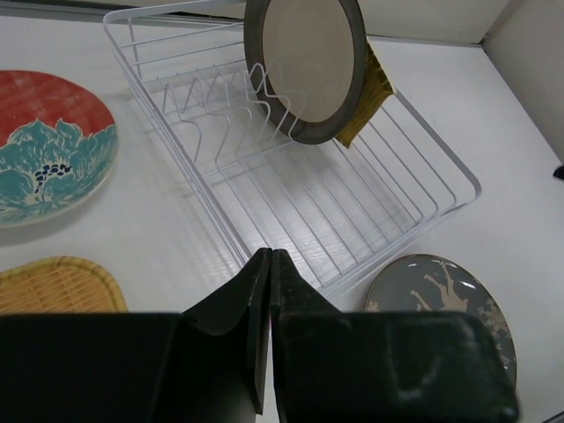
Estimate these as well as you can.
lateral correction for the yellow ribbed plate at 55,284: Left
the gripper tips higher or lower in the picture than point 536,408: Higher
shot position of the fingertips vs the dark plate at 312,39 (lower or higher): Lower
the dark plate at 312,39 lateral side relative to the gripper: Right
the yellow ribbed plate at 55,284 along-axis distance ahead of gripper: 8.0 cm
